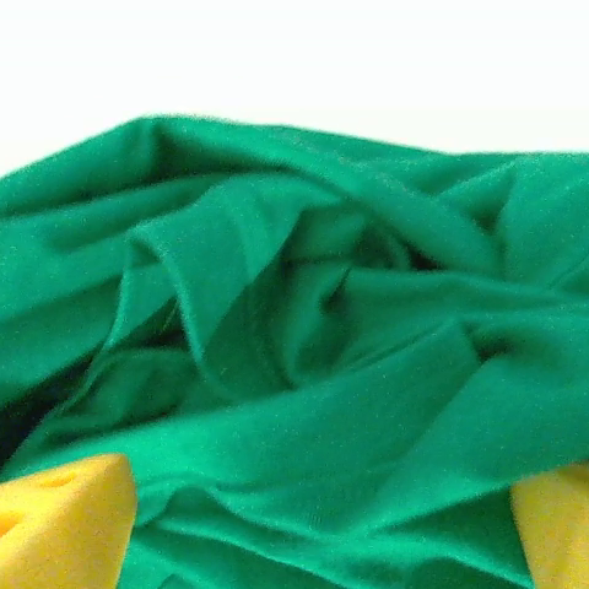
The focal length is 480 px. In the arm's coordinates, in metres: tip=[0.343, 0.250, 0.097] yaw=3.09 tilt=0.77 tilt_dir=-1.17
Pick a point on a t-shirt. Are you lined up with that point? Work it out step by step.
T-shirt: pixel (331, 345)
Where the gripper would land if lowered vertically: (321, 478)
Gap right in the image ≈ 0.001 m
Gap up in the image ≈ 0.026 m
Image right, in the arm's axes = (cos(yaw), sin(yaw)) = (cos(3.09), sin(3.09)) = (-0.999, 0.052)
Image up, in the arm's axes = (-sin(yaw), cos(yaw)) = (-0.052, -0.999)
Move = gap right × image right + gap up × image up = 0.001 × (-0.999, 0.052) + 0.026 × (-0.052, -0.999) = (-0.002, -0.026) m
Goal = tip + move = (0.343, 0.250) + (-0.002, -0.026) = (0.341, 0.224) m
Length of the move = √((-0.002)² + (-0.026)²) = 0.026 m
Lined up (within 0.02 m)? 0.026 ≥ 0.02, so no
